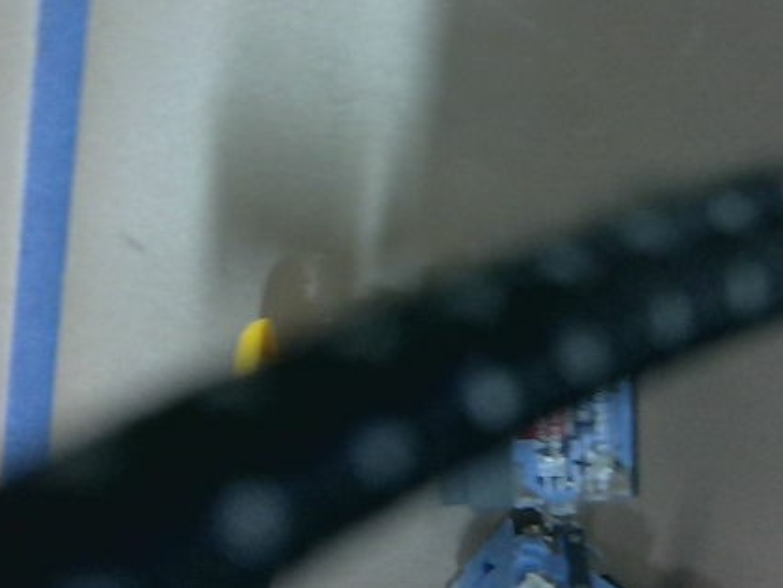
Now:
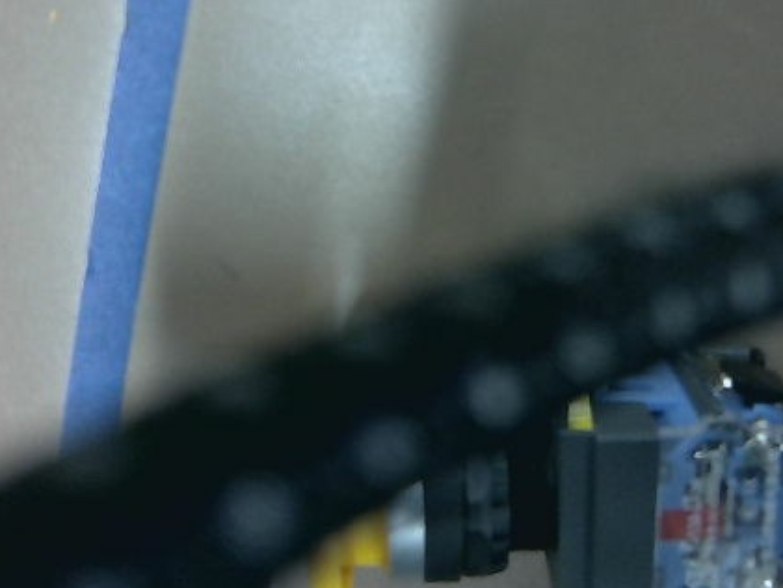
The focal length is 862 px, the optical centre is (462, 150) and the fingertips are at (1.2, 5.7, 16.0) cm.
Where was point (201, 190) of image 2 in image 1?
[109, 179]
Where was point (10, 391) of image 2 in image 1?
out of view
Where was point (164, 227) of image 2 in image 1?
[80, 211]
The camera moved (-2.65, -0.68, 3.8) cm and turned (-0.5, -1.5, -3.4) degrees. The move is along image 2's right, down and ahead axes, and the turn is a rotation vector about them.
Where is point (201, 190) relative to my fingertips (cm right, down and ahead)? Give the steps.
Match in image 1: (109, 179)
Lens distortion: small
Corrected for the turn = (109, 179) rotated by (0.5, 1.5, 3.4) degrees = (134, 151)
Parallax in x = 134 - 201 = -67 px
Pixels from centre = 134 - 462 = -328 px
Depth = (focal length * move right - pixels from centre * move ahead) / parallax = (862 * (-2.65) - (-328) * 3.8) / (-67) = (-2284.3 - (-1246.4)) / (-67) = -1037.9 / (-67) = 15.5 cm
Right of the camera = (x - centre x) * depth / focal length = (201 - 462) * 15.5 / 862 = -4.7 cm
Down from the camera = (y - centre y) * depth / focal length = (190 - 150) * 15.5 / 862 = 0.7 cm
From the fingertips = (right, down, depth) - fingertips = (-4.7, 0.7, 15.5) - (1.2, 5.7, 16.0) = (-5.9, -5.0, -0.5) cm
Is that point where the fingertips would close? no
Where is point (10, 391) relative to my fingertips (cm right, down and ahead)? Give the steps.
Match in image 1: out of view, so can't triangulate
Depth: about 16.2 cm
Right of the camera = (x - centre x) * depth / focal length = (10 - 462) * 16.2 / 862 = -8.5 cm
Down from the camera = (y - centre y) * depth / focal length = (391 - 150) * 16.2 / 862 = 4.5 cm
From the fingertips = (right, down, depth) - fingertips = (-8.5, 4.5, 16.2) - (1.2, 5.7, 16.0) = (-9.7, -1.2, 0.2) cm
Is that point where the fingertips would close? no
